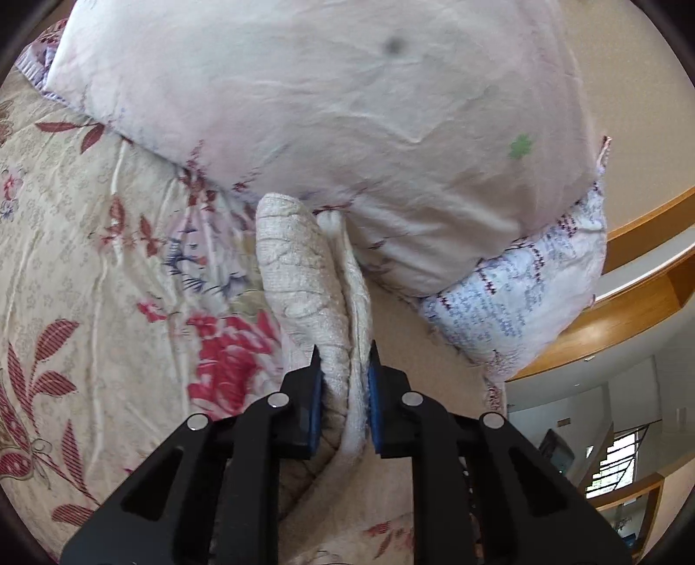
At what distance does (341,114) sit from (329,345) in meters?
0.112

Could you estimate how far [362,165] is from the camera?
145 mm

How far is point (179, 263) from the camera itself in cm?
14.4

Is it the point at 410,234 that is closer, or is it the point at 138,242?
the point at 138,242

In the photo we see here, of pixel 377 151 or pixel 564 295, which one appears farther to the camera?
pixel 564 295

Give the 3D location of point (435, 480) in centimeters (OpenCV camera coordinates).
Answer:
(2.1, 4.6, 4.8)

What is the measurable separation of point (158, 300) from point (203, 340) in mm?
37

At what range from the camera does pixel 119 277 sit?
4.38 inches

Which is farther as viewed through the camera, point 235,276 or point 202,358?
point 235,276

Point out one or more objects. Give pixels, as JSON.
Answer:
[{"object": "wooden railing", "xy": [612, 323]}, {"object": "floral bedsheet", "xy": [87, 260]}]

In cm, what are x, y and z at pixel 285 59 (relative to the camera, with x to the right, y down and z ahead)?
(-2.8, -10.6, 9.0)

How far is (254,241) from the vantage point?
192 mm

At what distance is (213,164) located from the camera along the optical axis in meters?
0.142

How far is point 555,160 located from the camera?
15.6 cm

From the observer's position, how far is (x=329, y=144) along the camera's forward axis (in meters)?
0.131

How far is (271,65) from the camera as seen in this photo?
0.092m

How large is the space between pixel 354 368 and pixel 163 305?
0.114 m

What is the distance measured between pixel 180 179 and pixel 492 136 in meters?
0.215
